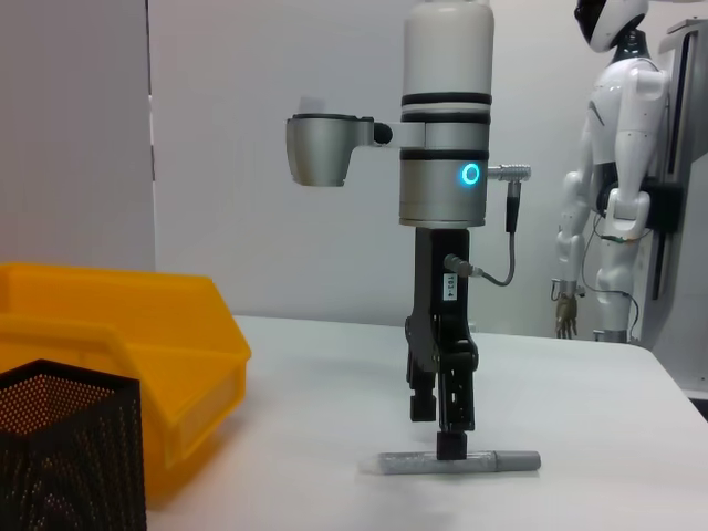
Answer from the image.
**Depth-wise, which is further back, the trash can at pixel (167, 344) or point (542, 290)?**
point (542, 290)

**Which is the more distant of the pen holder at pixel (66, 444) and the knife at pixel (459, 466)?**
knife

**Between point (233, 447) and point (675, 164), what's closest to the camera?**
point (233, 447)

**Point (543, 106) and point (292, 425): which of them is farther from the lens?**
point (543, 106)

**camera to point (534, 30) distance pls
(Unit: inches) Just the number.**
93.6

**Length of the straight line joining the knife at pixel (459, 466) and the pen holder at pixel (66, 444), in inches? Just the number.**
10.9

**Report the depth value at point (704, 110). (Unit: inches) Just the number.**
72.0

